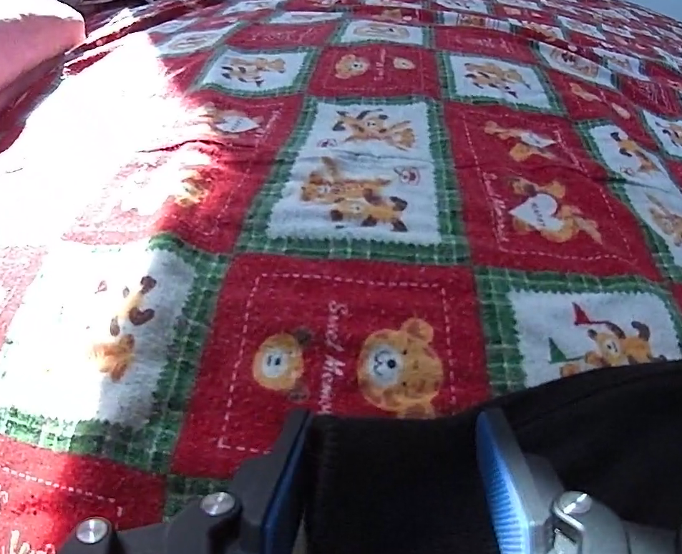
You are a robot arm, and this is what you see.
Question: Can you see whether the spot at x=521, y=476 or the spot at x=139, y=39 is farther from the camera?
Answer: the spot at x=139, y=39

Question: Can you see whether the spot at x=373, y=158 or the spot at x=320, y=34 is farther from the camera?
Answer: the spot at x=320, y=34

Question: Can you see whether the spot at x=201, y=35 or the spot at x=476, y=278 is farther from the camera?
Answer: the spot at x=201, y=35

Question: How far does the camera sit from the spot at x=677, y=519? Measure in cm.
Answer: around 8.6 cm

